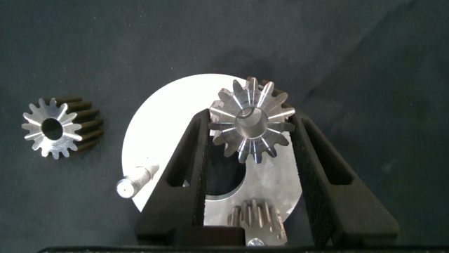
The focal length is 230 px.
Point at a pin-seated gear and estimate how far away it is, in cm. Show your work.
Location: (251, 126)
Opposite edges: (251, 78), (251, 154)
Span in pixels = 154 - 78 = 76 px
Actual span ≈ 3.6 cm
Depth = focal length · actual span / span in pixels = 230 · 3.6 / 76 = 10.9 cm
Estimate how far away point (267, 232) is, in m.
0.15
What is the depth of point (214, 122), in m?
0.11
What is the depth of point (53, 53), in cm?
16.8
